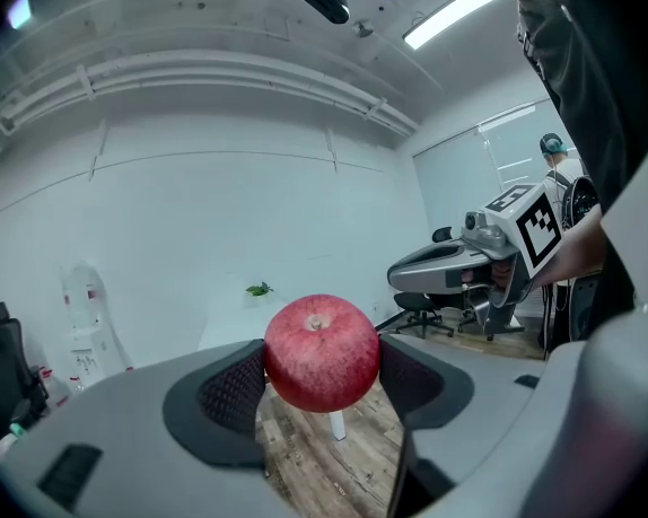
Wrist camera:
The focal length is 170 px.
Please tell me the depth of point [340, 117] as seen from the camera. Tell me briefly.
Approximately 2.03 meters.
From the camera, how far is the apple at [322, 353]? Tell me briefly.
Looks like 0.07 meters.
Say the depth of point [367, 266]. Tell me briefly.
It's roughly 2.04 meters from the lens.
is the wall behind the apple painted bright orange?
no, it's white
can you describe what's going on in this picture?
a gripper is holding a red apple between its two jaws in a white-walled room with a wood-look floor. on the right there's another gripper-like device with a black and white marker cube on it, and a person in a cap is further back. there are also some office chairs and a small green plant in the background.
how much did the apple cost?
can't tell from the photo
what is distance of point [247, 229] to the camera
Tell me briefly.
1.36 meters or so.
